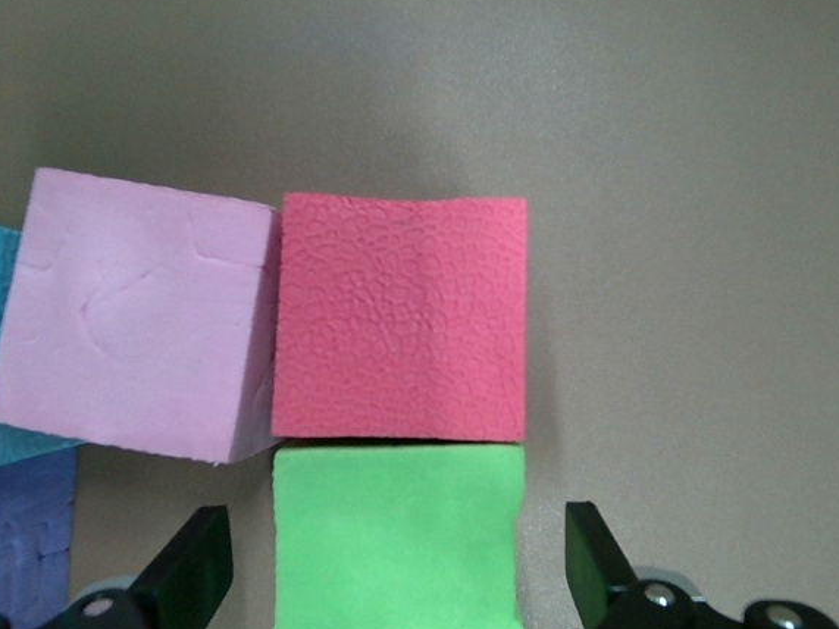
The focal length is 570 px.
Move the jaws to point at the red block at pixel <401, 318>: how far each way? right by 0.2 centimeters, then up by 6.1 centimeters
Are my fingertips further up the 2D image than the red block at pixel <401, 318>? no
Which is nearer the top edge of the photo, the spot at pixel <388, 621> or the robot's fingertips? the robot's fingertips
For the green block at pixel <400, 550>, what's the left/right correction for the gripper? right by 0.2 centimeters
